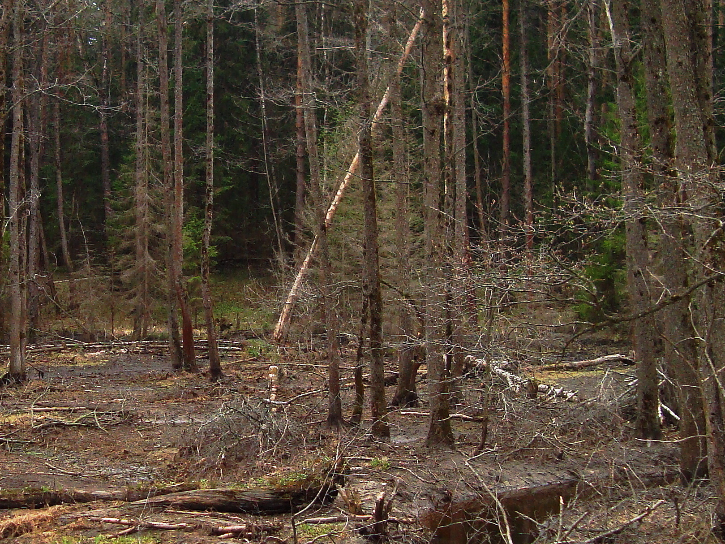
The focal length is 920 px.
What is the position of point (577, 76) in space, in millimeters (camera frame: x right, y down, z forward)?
(6898, -6393, 31530)

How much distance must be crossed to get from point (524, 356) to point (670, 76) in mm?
5323

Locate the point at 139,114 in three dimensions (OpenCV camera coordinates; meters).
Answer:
(-6.19, -4.38, 24.90)

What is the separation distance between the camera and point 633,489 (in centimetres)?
1051

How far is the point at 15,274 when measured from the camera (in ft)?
61.5

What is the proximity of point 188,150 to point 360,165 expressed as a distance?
20.7m

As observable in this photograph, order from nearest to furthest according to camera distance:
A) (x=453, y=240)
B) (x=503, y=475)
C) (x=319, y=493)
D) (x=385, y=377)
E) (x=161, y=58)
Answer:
(x=319, y=493) → (x=503, y=475) → (x=453, y=240) → (x=385, y=377) → (x=161, y=58)

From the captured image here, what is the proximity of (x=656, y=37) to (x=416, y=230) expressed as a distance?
58.6ft

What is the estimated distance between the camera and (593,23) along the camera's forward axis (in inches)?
707

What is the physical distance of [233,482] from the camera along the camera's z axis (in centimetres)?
1096

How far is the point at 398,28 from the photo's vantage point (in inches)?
724

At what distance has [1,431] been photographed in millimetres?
13696

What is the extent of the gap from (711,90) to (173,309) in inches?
629

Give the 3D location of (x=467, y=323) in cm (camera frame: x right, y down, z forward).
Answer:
(132, 66, 1218)

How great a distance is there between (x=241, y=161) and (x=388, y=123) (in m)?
16.2

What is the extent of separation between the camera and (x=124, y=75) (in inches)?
1323

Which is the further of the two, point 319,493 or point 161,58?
point 161,58

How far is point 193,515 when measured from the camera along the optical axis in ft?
31.3

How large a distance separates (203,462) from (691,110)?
23.4 ft

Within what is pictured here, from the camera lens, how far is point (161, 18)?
2099 cm

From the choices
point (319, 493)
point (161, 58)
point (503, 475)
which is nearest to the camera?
point (319, 493)

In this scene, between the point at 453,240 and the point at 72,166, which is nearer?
the point at 453,240

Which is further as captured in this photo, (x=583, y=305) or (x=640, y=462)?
(x=583, y=305)
